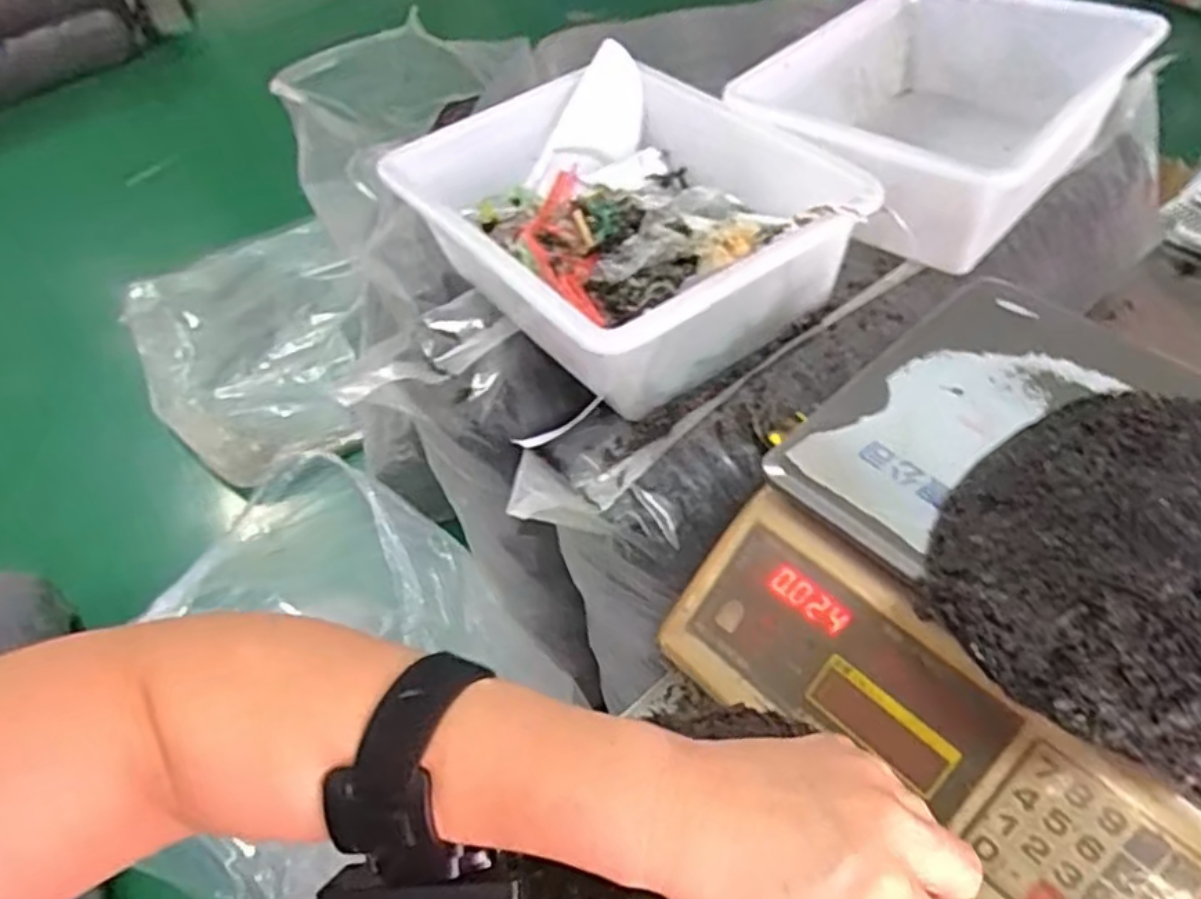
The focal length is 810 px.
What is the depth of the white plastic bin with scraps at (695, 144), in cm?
71.7
